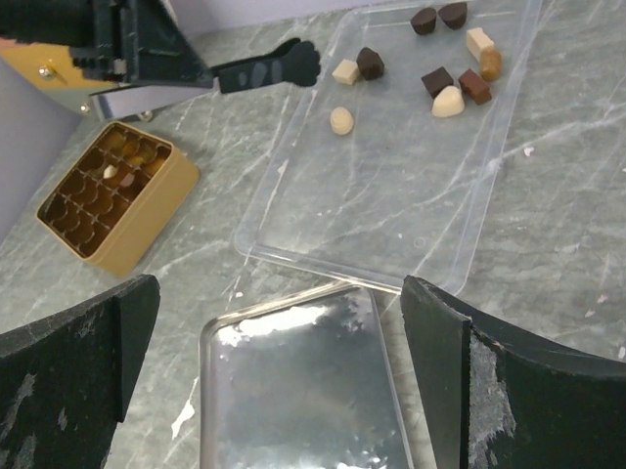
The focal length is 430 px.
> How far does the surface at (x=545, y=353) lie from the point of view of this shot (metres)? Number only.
0.080
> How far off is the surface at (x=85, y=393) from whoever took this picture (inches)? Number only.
3.8
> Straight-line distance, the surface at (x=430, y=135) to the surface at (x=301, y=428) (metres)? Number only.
0.314
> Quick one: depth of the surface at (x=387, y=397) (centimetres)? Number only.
34.4
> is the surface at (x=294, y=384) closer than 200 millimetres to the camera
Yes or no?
No.
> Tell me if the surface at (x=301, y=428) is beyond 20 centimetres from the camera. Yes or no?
Yes.
